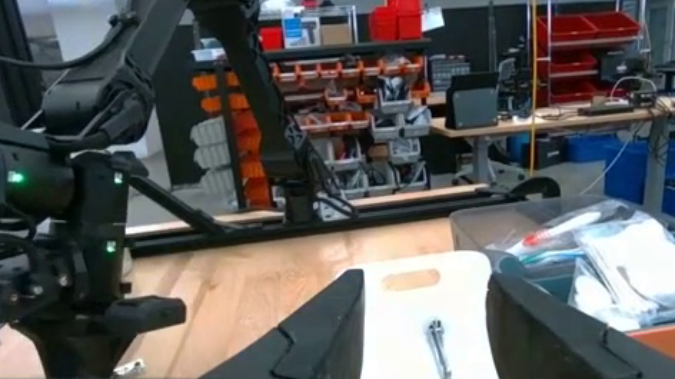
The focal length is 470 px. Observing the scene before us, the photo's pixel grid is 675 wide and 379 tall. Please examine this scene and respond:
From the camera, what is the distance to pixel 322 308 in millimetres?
82

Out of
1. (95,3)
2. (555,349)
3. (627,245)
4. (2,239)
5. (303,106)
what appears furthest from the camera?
(95,3)

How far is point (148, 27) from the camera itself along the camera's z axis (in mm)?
467

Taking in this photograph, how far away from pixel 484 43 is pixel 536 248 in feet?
15.68

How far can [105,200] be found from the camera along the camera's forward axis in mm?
380

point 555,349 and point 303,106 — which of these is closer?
point 555,349

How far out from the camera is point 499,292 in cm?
8.8

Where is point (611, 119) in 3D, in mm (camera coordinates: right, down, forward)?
(1631, -418, 2640)

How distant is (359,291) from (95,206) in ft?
1.11

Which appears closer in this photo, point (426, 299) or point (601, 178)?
point (426, 299)

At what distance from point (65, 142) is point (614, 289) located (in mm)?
445

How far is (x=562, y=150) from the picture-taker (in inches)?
150.44

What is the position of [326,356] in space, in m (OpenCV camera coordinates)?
(-0.001, 0.024, 0.066)

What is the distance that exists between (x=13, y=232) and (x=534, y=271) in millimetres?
430

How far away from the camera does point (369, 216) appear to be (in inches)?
31.86

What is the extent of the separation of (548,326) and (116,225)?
0.38 m

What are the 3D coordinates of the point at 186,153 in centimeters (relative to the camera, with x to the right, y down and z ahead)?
(-131.0, -30.7, 421.0)

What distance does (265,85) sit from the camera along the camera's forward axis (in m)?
0.66

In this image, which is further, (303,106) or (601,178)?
(601,178)

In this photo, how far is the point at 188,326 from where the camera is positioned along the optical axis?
547 mm

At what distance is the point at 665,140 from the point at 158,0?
3.41m

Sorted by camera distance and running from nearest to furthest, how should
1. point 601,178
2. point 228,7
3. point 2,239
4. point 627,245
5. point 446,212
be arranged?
point 2,239, point 627,245, point 228,7, point 446,212, point 601,178

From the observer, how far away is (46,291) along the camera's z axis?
1.112ft
